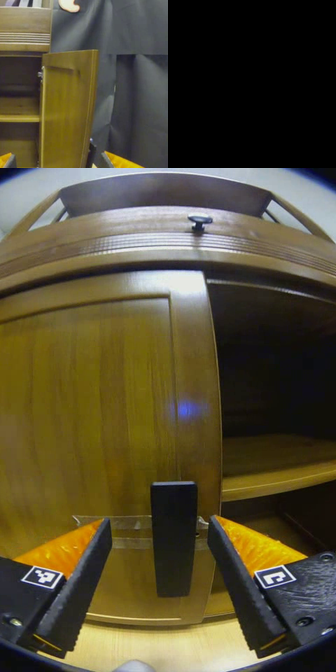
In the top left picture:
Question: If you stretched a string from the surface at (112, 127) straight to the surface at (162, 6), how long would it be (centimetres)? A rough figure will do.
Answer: 103cm

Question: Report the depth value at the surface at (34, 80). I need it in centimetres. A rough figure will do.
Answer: 83cm

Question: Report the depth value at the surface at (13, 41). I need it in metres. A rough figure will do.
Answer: 0.43m

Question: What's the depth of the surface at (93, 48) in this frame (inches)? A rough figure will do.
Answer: 48in

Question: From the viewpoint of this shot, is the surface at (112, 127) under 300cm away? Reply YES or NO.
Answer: YES

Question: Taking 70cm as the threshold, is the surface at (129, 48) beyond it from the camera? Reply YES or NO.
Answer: YES

